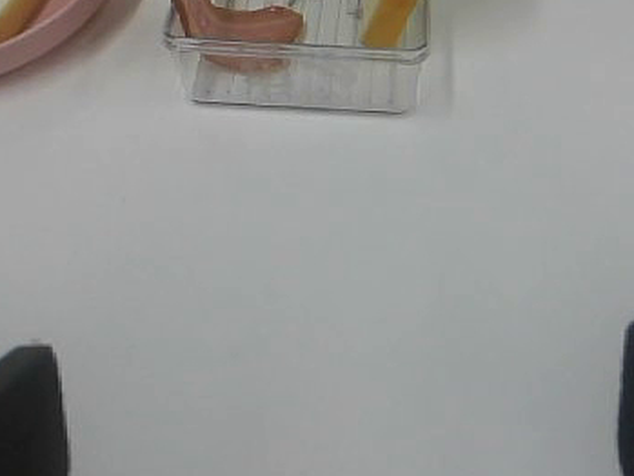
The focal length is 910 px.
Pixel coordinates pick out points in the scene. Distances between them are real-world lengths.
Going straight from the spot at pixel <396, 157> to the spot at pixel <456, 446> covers 15.2 centimetres.
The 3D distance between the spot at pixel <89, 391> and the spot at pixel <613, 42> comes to 33.3 centimetres.
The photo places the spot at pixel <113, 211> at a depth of 44.1 centimetres.
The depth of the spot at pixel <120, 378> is 39.0 centimetres.
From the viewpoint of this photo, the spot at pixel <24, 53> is 47.9 centimetres away.
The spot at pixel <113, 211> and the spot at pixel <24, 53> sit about 10.9 centimetres from each other.
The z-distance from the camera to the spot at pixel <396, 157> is 45.7 centimetres.
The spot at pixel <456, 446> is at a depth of 36.9 centimetres.
